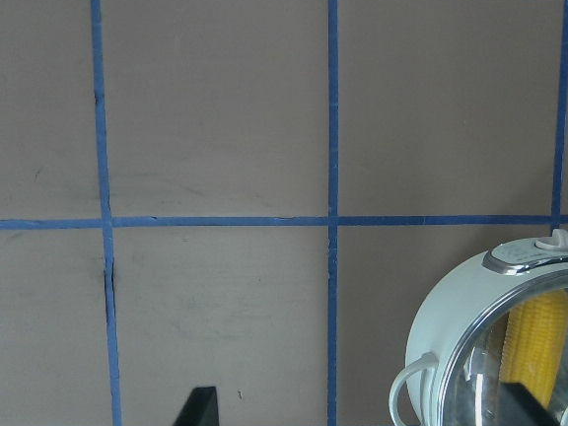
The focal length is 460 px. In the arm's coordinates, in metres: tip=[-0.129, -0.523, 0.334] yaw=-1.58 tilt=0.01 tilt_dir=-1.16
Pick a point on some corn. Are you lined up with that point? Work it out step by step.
Corn: at (537, 322)
Spot straight below the gripper: (326, 253)
Gap right in the image ≈ 0.185 m
Gap up in the image ≈ -0.050 m
Image right, in the arm's axes = (cos(yaw), sin(yaw)) = (cos(-1.58), sin(-1.58)) = (-0.009, -1.000)
Image up, in the arm's axes = (-sin(yaw), cos(yaw)) = (1.000, -0.009)
Move = gap right · image right + gap up · image up = 0.185 · (-0.009, -1.000) + (-0.050) · (1.000, -0.009) = (-0.052, -0.185) m
Goal = tip + move = (-0.129, -0.523) + (-0.052, -0.185) = (-0.181, -0.708) m
Length of the move = √((-0.052)² + (-0.185)²) = 0.192 m
Lined up (within 0.02 m)? 0.192 ≥ 0.02, so no
